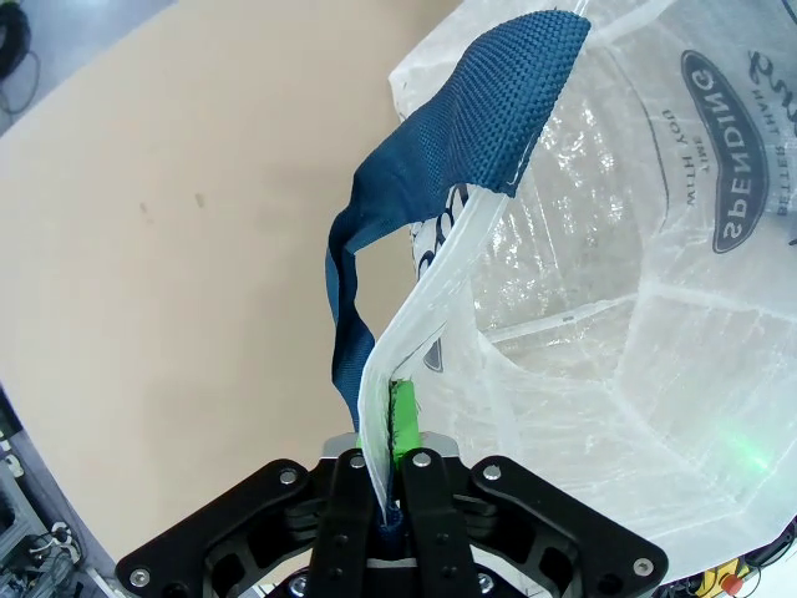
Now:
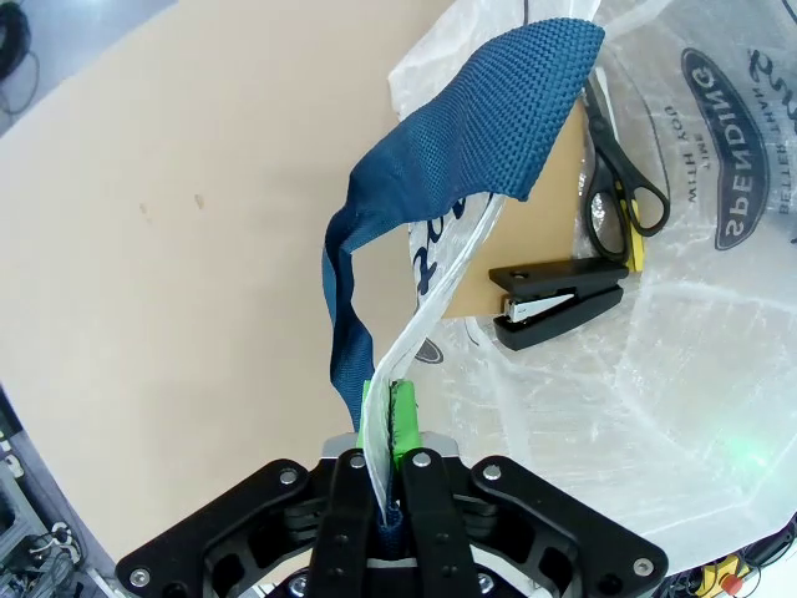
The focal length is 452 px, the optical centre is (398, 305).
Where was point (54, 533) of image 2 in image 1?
[53, 533]
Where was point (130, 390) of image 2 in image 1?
[129, 390]
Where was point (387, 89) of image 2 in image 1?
[389, 89]
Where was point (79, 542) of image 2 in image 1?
[78, 542]
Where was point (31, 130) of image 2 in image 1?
[32, 129]
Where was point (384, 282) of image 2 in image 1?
[384, 283]
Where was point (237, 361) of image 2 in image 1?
[237, 362]
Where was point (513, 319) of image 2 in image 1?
moved
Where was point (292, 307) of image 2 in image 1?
[292, 308]
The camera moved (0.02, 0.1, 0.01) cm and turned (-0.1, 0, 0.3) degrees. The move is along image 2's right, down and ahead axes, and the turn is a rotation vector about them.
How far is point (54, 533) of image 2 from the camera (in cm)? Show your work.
Same point in image 1: (53, 533)
Lens distortion: too large to triangulate
Depth ≈ 147.2 cm
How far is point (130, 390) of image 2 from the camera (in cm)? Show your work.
Same point in image 1: (129, 390)
Lens distortion: too large to triangulate
Depth ≈ 39.7 cm
